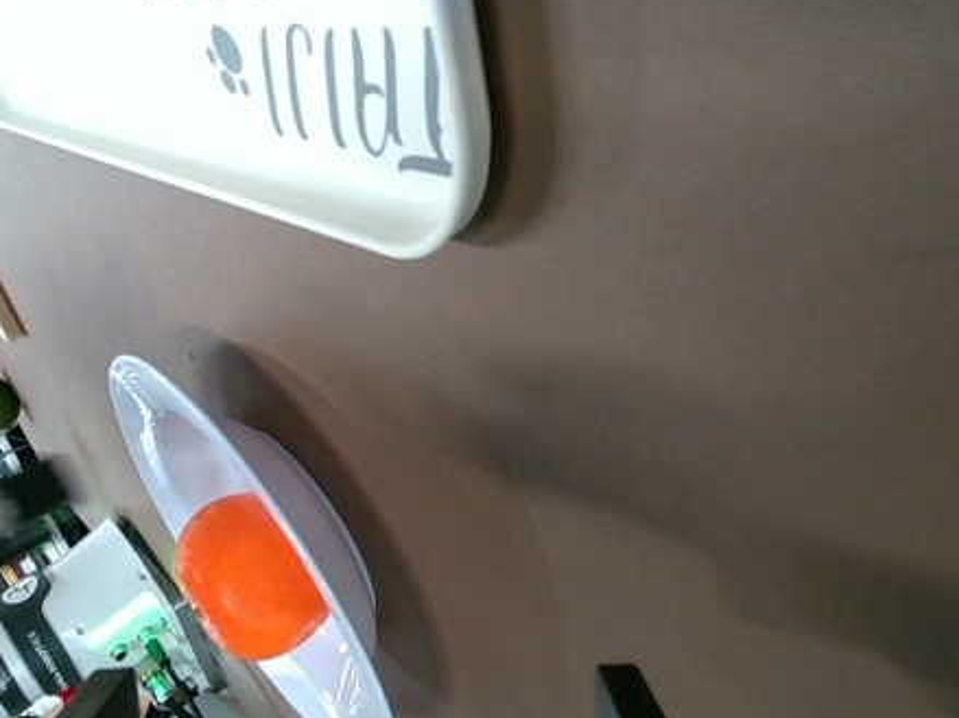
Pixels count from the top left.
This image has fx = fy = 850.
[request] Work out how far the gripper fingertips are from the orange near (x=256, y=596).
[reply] 19.2 centimetres
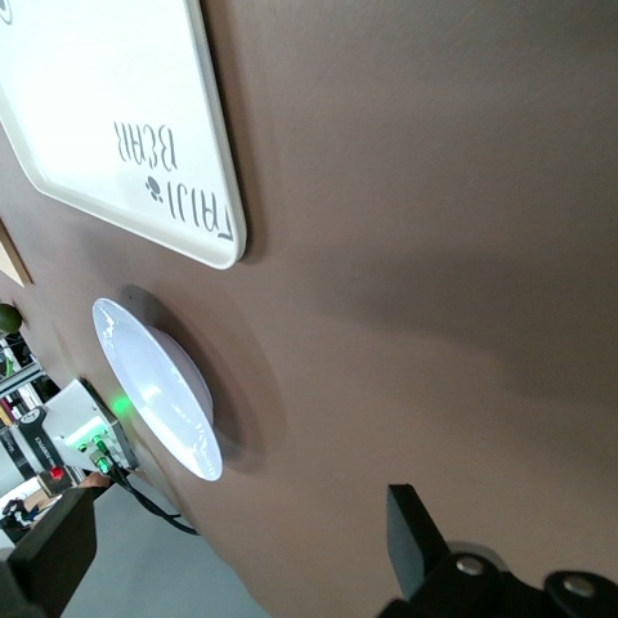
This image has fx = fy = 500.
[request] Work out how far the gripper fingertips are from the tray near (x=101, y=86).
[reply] 29.7 centimetres
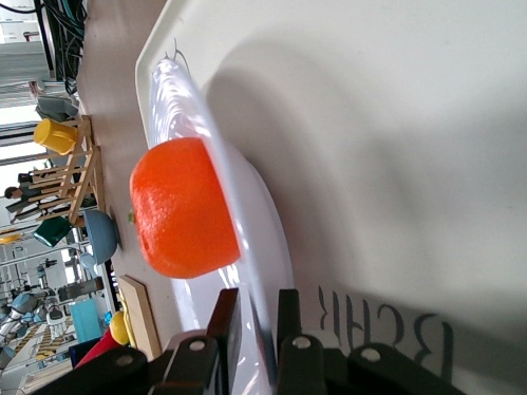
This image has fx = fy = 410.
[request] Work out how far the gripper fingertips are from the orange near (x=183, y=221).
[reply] 5.1 centimetres
